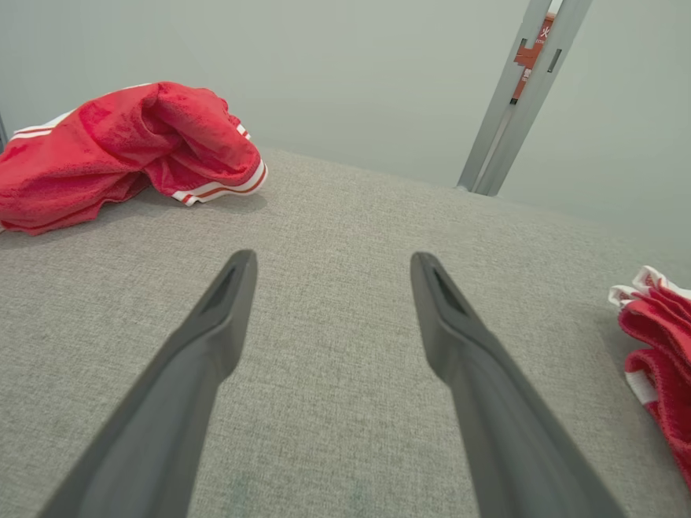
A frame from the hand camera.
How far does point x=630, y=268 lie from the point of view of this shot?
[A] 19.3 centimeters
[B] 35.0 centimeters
[B] 35.0 centimeters
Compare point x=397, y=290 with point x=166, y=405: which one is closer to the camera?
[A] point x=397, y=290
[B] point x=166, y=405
[B] point x=166, y=405
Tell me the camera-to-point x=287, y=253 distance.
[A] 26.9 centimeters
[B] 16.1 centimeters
[A] 26.9 centimeters
